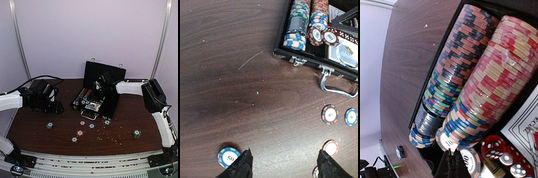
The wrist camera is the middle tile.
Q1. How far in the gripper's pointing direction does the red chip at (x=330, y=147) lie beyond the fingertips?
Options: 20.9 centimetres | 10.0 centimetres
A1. 10.0 centimetres

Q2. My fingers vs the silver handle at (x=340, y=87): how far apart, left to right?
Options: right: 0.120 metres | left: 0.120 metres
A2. right: 0.120 metres

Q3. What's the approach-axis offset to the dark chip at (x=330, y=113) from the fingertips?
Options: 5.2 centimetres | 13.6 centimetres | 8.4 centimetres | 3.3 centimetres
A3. 13.6 centimetres

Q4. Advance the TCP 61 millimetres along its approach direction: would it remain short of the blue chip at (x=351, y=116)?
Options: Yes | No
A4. Yes

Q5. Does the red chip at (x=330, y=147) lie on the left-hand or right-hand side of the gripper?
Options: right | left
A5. right

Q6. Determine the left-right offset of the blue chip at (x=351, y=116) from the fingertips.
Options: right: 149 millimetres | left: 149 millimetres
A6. right: 149 millimetres

